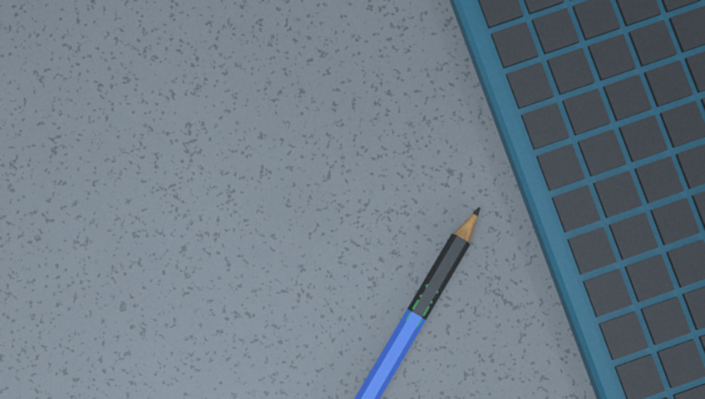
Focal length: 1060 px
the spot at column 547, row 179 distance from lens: 45 centimeters
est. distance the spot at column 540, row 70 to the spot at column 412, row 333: 13 centimeters
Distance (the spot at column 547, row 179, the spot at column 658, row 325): 8 centimeters
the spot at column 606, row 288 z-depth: 45 centimeters
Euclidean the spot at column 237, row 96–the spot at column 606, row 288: 18 centimeters
